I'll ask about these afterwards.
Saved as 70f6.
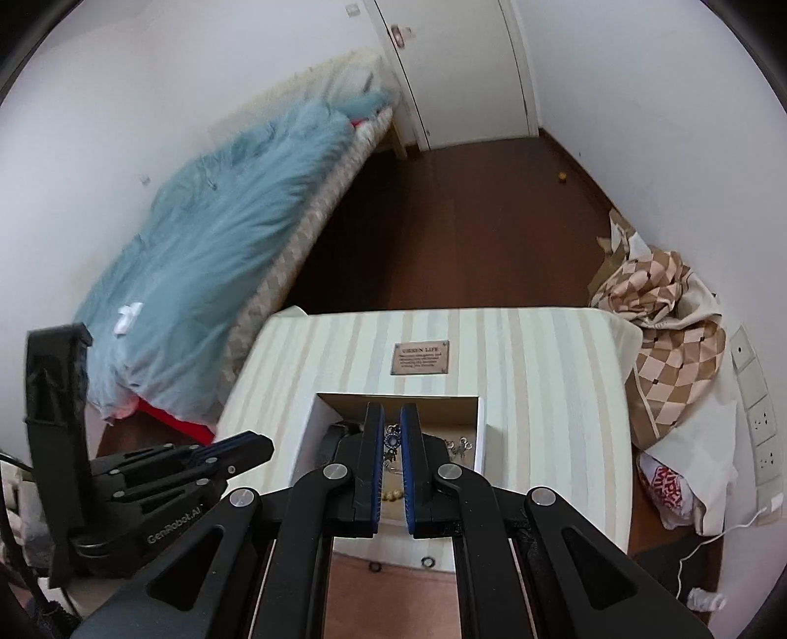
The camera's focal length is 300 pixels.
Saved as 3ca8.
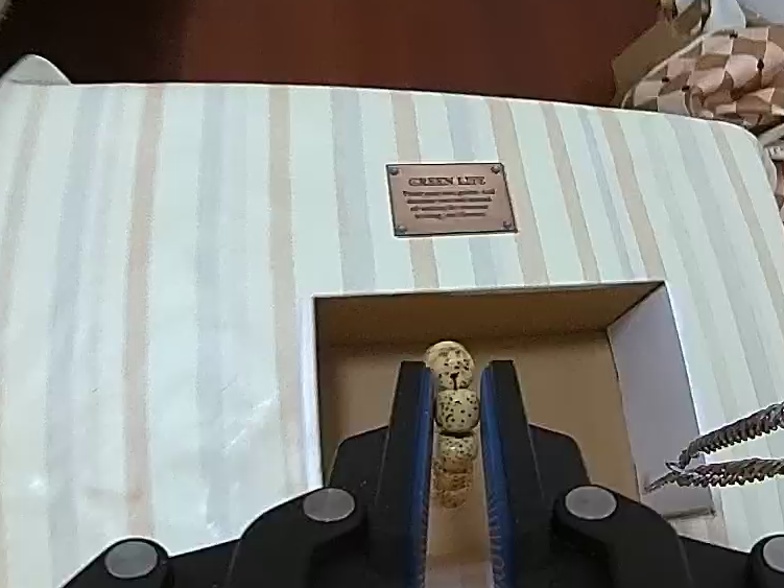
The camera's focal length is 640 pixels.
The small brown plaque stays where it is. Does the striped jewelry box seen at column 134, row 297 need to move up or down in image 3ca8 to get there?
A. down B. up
B
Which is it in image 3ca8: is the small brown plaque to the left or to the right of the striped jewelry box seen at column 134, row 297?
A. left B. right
B
